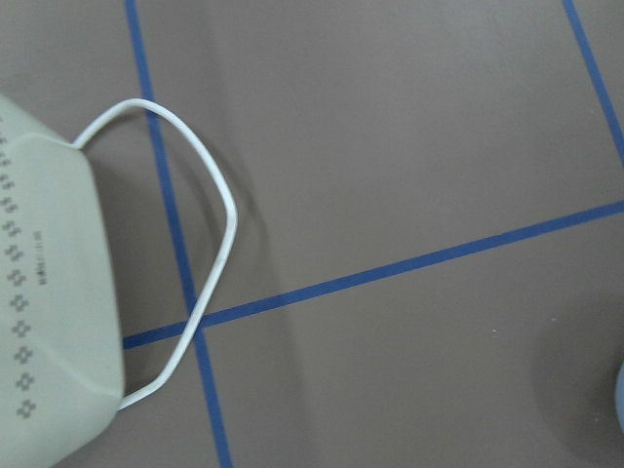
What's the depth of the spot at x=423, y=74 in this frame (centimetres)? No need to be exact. 41cm
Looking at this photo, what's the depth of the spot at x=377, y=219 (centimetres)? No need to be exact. 39cm
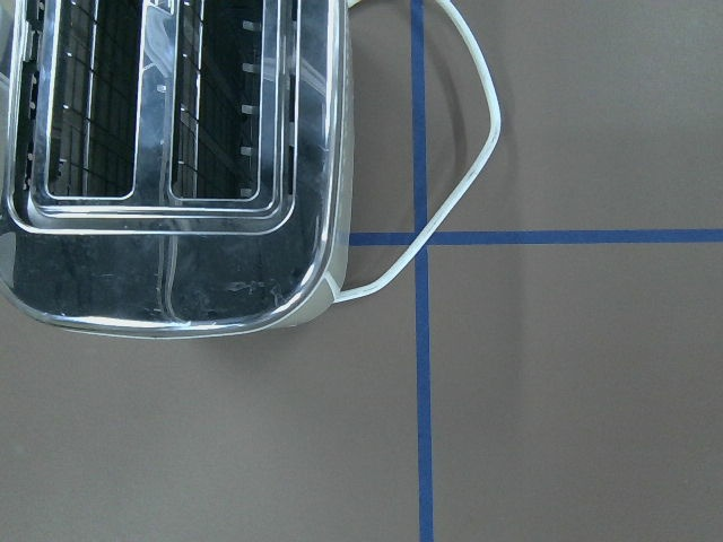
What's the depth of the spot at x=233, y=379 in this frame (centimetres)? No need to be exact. 39cm
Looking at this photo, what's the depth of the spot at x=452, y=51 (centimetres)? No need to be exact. 40cm
